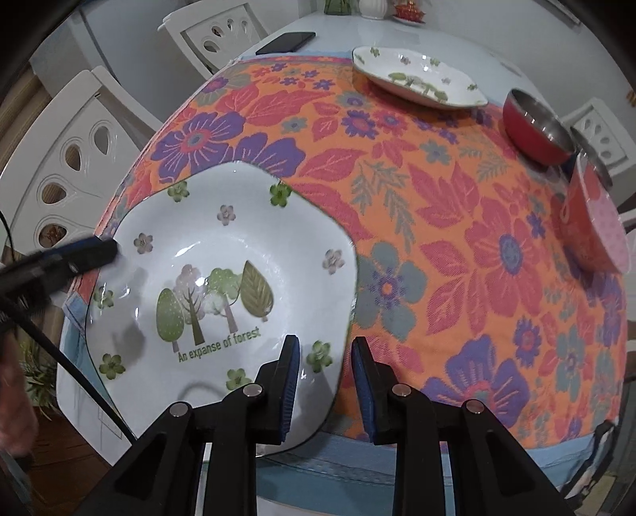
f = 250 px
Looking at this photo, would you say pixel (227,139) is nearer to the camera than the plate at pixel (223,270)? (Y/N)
N
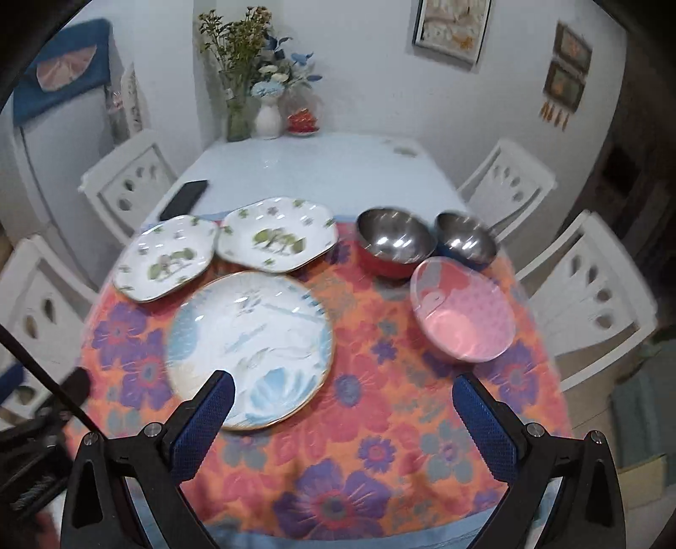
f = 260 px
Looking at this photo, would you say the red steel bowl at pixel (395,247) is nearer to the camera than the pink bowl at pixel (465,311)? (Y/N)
N
